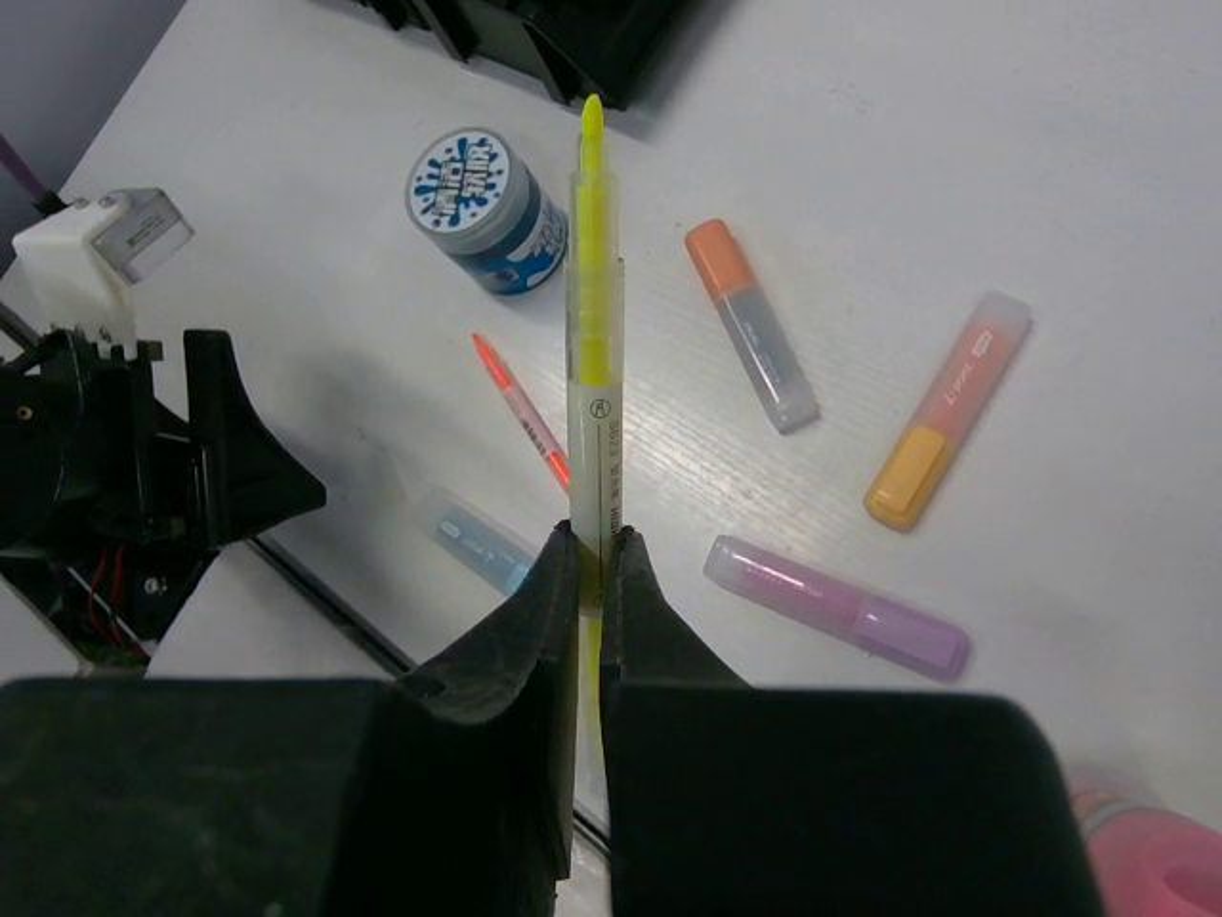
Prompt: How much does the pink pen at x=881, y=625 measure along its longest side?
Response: 0.119 metres

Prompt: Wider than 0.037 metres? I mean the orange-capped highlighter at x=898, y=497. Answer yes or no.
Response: no

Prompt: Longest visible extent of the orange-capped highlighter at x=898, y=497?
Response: 0.123 metres

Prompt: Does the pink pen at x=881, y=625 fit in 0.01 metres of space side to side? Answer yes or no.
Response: no

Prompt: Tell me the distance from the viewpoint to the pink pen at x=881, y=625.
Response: 0.325 metres

